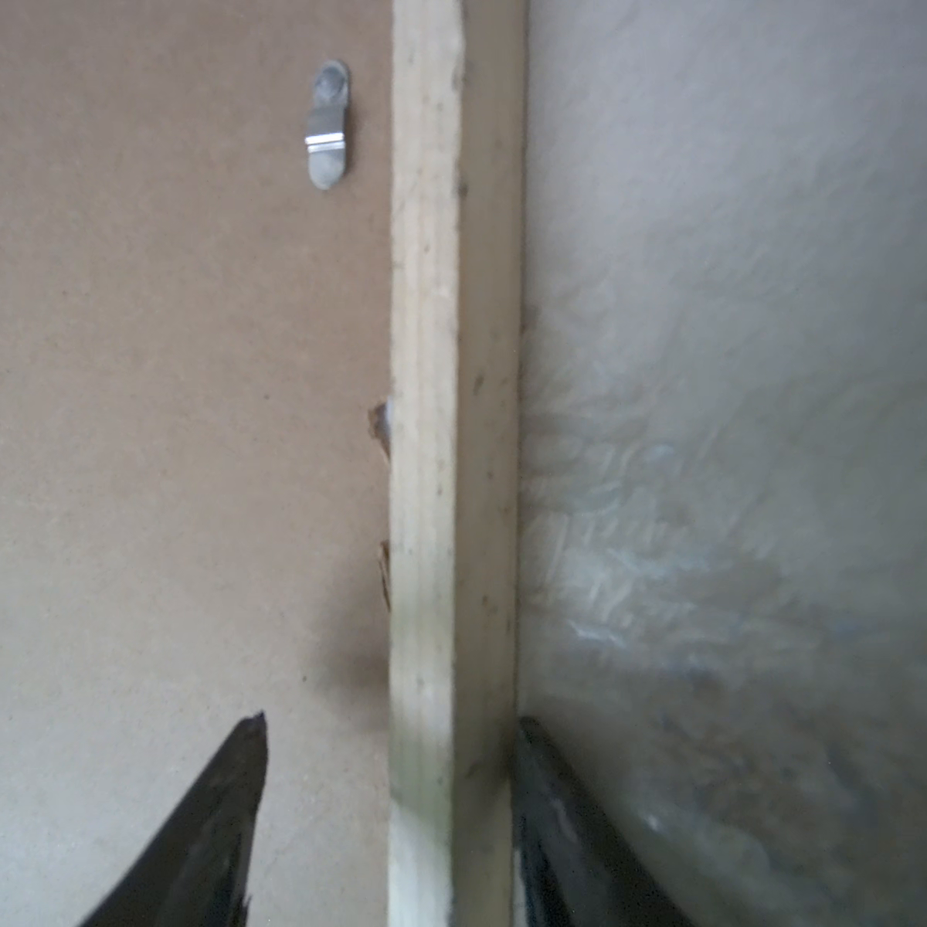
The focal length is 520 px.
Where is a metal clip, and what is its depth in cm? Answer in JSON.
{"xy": [326, 143], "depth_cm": 10.7}
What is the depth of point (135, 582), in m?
0.129
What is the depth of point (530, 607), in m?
0.095
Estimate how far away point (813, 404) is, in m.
0.068
